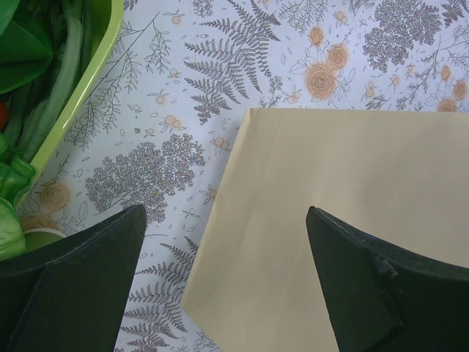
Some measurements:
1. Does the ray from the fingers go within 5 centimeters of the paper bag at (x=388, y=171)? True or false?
False
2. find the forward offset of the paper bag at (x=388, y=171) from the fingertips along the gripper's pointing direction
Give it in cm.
4 centimeters
